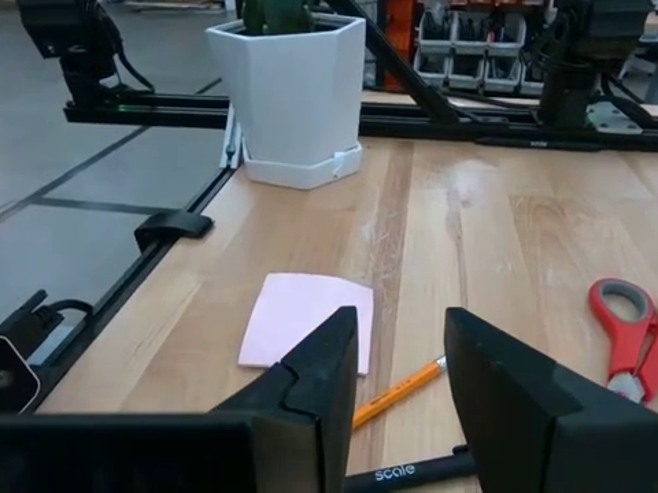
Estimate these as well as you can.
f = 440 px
required lateral move for the scissors at <636, 381>:
Right.
the red handle at <627, 330> target offset from the gripper tips:
Right by 152 millimeters; down by 83 millimeters; forward by 135 millimeters.
axial distance tip to the black pen at <429, 471>:
53 millimeters.
